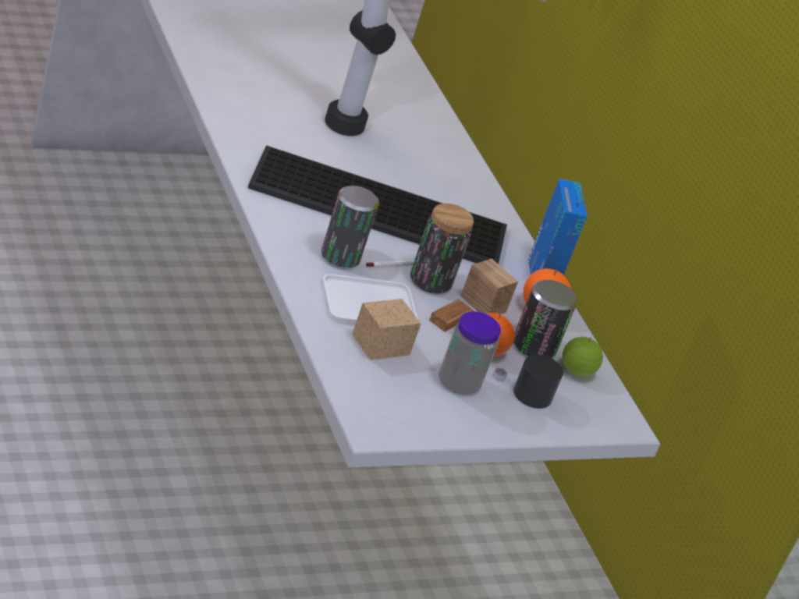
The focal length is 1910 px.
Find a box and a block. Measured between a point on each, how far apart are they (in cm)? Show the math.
Box: at (386, 328), depth ≈ 285.8 cm
Block: at (449, 315), depth ≈ 300.7 cm
Difference in the image plane ≈ 9.9 cm
Depth difference = 300.7 − 285.8 = 14.9 cm
Distance = √(difference in the image plane² + depth difference²) = √(9.9² + 14.9²) = 17.9 cm
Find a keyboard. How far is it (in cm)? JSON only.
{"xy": [392, 210], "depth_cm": 320.3}
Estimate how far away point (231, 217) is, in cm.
432.5
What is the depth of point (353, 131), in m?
3.381
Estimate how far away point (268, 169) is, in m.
3.199
